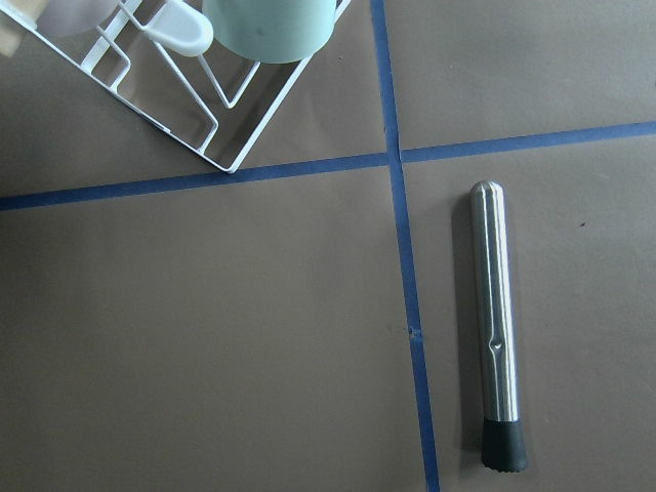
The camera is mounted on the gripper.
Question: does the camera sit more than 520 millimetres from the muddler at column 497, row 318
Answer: No

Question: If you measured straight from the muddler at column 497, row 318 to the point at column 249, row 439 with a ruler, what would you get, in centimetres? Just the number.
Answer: 20.5

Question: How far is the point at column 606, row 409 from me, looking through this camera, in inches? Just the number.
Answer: 14.2

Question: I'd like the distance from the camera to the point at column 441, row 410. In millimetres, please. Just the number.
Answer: 359

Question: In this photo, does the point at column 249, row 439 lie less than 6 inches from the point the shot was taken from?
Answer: No

